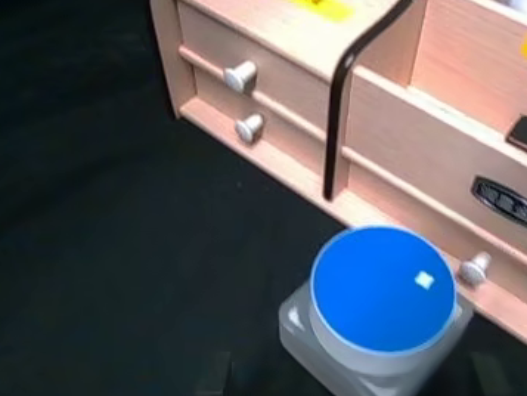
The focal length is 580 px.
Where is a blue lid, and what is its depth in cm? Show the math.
Location: (383, 288)
Endpoints: (312, 290), (455, 290)
Size in pixels = 455 - 312 = 143 px
Physical size ~ 5.2 cm
Distance from the camera = focal length * physical size / size in pixels = 580 * 5.2 / 143 = 21.1 cm
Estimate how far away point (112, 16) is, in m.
0.395
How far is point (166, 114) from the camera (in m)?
0.337
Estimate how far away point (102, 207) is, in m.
0.293
